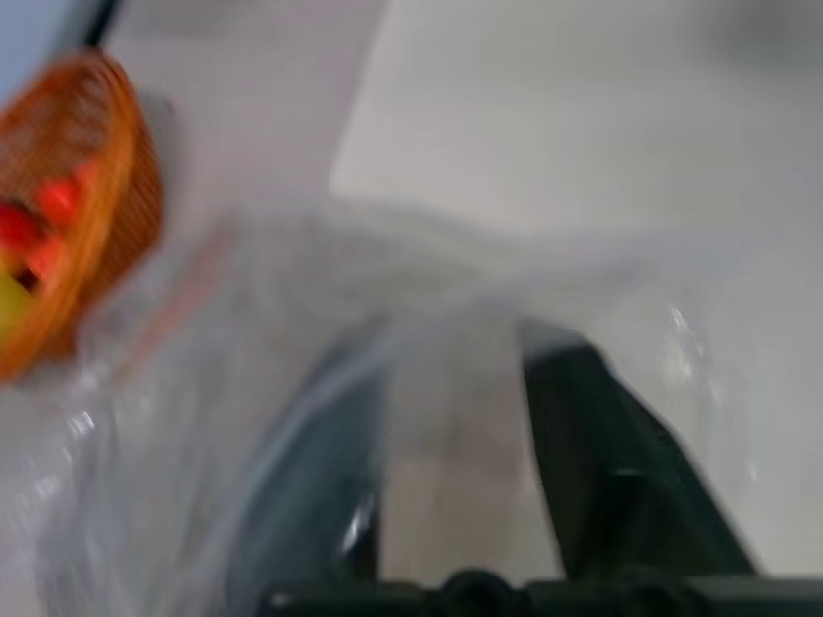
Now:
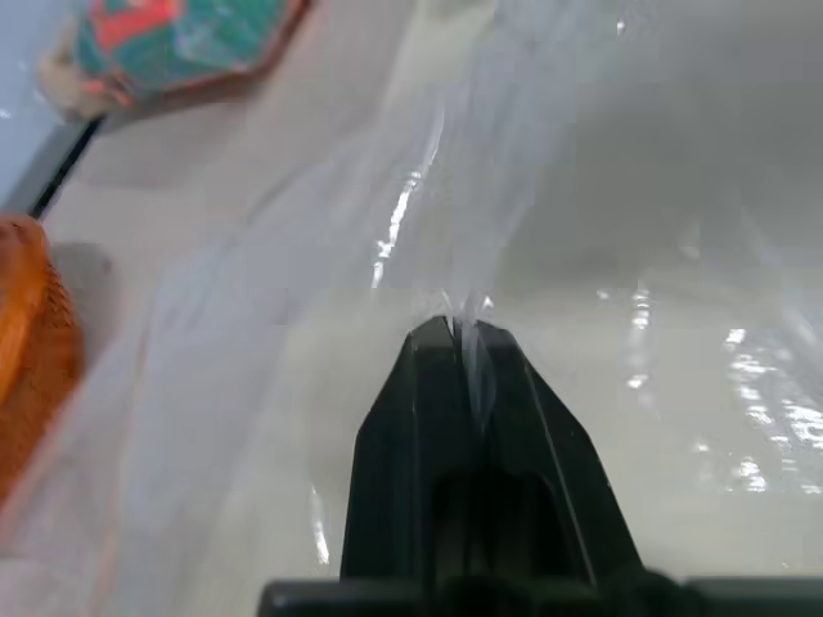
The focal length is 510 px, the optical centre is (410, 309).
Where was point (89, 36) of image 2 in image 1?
out of view
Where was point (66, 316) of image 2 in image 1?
[149, 147]
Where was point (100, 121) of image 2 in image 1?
out of view
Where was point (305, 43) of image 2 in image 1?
out of view
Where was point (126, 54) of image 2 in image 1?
out of view
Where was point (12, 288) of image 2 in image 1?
[113, 115]
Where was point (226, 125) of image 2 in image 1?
out of view
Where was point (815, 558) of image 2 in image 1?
[706, 241]
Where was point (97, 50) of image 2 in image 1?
out of view
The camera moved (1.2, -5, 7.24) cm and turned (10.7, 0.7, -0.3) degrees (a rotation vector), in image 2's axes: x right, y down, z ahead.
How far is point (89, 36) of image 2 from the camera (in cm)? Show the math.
In image 1: out of view, so can't triangulate
Depth by eye ≈ 36.6 cm
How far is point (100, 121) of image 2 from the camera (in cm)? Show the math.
In image 1: out of view, so can't triangulate
Depth by eye ≈ 50.8 cm
